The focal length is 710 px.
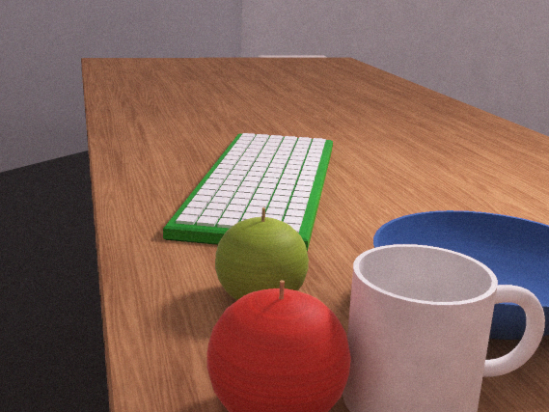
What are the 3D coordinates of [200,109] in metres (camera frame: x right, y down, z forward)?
(-0.123, -0.159, 1.166)

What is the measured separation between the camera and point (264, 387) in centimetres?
35.4

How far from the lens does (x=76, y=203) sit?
2.56 metres

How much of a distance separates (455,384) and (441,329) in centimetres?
3.6

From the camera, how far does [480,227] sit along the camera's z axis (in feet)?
1.94

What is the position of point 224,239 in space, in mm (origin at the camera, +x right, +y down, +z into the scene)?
(-36, 24, 511)

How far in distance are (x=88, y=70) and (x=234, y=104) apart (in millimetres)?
438

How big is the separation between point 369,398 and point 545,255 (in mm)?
247

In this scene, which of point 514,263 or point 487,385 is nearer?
point 487,385

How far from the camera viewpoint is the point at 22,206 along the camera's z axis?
2.51 metres

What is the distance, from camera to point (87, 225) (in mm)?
2362

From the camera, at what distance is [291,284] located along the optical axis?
501 millimetres

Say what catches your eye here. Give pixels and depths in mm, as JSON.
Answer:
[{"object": "mug", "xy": [426, 342], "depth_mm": 365}, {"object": "keyboard", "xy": [255, 186], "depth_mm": 738}]

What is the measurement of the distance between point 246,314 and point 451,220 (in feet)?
0.91

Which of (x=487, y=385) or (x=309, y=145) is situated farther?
(x=309, y=145)

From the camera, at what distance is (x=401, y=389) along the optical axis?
37.8 cm

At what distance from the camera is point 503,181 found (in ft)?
2.78

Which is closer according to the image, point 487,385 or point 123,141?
point 487,385
